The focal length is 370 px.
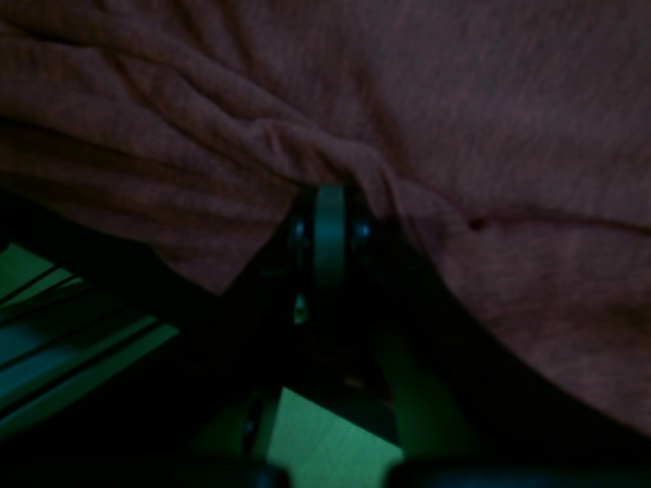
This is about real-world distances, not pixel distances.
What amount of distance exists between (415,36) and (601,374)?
109mm

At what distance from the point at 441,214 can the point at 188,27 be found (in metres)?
0.096

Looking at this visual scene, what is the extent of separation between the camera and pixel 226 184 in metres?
0.124

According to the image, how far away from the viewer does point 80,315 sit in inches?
9.83

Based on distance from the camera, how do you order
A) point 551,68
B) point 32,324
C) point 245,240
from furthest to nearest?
point 32,324
point 245,240
point 551,68

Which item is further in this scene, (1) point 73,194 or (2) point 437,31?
(1) point 73,194

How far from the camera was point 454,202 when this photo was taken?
10.6 centimetres

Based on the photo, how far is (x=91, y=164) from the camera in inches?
5.30

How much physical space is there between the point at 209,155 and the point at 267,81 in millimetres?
30

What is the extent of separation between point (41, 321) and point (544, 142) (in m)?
0.283

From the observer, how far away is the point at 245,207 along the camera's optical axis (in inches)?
4.89

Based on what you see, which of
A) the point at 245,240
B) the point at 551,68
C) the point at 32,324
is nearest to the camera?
the point at 551,68

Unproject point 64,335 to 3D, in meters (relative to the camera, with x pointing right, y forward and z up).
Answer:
(-0.159, 0.231, -0.056)

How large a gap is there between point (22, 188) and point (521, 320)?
0.607 feet

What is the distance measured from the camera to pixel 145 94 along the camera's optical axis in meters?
0.125

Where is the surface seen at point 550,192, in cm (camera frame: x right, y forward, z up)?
(6.1, 9.8, 1.4)

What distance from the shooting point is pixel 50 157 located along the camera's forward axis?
139 mm

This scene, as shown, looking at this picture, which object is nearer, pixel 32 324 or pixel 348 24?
pixel 348 24

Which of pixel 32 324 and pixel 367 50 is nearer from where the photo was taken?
pixel 367 50

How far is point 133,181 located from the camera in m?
0.131

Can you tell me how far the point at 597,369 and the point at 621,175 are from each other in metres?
0.056

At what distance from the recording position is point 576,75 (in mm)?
91

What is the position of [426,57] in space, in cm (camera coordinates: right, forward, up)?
(2.8, 10.0, 5.0)
